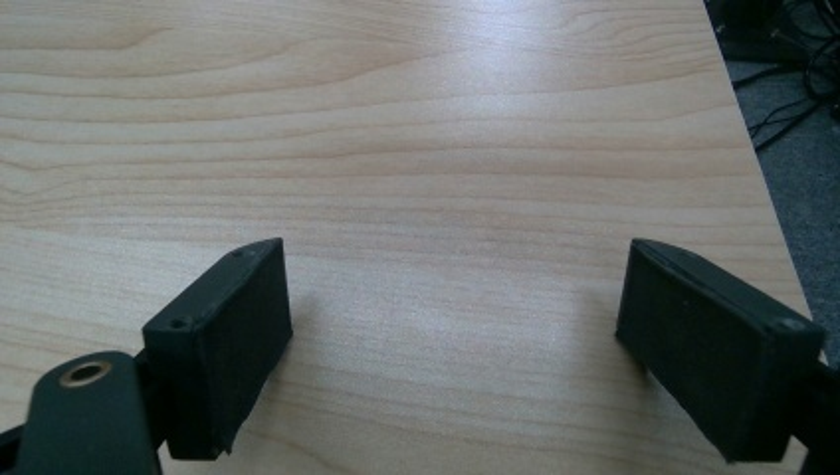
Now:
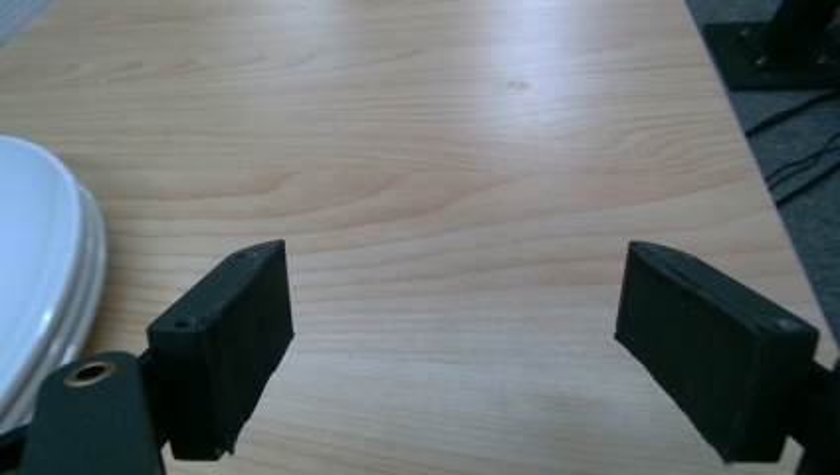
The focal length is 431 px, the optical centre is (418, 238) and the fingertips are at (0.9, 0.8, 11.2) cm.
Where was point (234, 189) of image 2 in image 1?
[80, 41]
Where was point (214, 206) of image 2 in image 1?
[49, 60]
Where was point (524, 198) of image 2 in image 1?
[449, 75]
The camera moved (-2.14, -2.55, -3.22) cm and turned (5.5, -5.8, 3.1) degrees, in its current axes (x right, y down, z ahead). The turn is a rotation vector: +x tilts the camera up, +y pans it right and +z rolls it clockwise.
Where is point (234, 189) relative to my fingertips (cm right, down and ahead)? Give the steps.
Match in image 1: (80, 41)
Lens distortion: small
Without the rotation = (80, 41) rotated by (-5.5, 5.8, -3.1) degrees = (148, 116)
Parallax in x = 148 - 234 = -86 px
Pixels from centre = 148 - 418 = -270 px
Depth = (focal length · move right - pixels from centre · move ahead) / parallax = (431 · (-2.14) - (-270) · (-3.22)) / (-86) = (-922.34 - 869.4) / (-86) = -1791.74 / (-86) = 20.8 cm
Right of the camera = (x - centre x) · depth / focal length = (234 - 418) · 20.8 / 431 = -8.9 cm
Down from the camera = (y - centre y) · depth / focal length = (189 - 238) · 20.8 / 431 = -2.4 cm
Offset = (right, down, depth) - fingertips = (-8.9, -2.4, 20.8) - (0.9, 0.8, 11.2) = (-9.8, -3.2, 9.6) cm
Is that point where the fingertips would close? no
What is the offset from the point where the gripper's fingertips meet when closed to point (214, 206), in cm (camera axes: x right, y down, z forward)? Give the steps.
Match in image 1: (49, 60)
Lens distortion: small
Without the rotation = (49, 60) rotated by (-5.5, 5.8, -3.1) degrees = (121, 135)
Parallax in x = 121 - 214 = -93 px
Pixels from centre = 121 - 418 = -297 px
Depth = (focal length · move right - pixels from centre · move ahead) / parallax = (431 · (-2.14) - (-297) · (-3.22)) / (-93) = (-922.34 - 956.34) / (-93) = -1878.68 / (-93) = 20.2 cm
Right of the camera = (x - centre x) · depth / focal length = (214 - 418) · 20.2 / 431 = -9.6 cm
Down from the camera = (y - centre y) · depth / focal length = (206 - 238) · 20.2 / 431 = -1.5 cm
Offset = (right, down, depth) - fingertips = (-9.6, -1.5, 20.2) - (0.9, 0.8, 11.2) = (-10.5, -2.3, 9.0) cm
Is that point where the fingertips would close? no
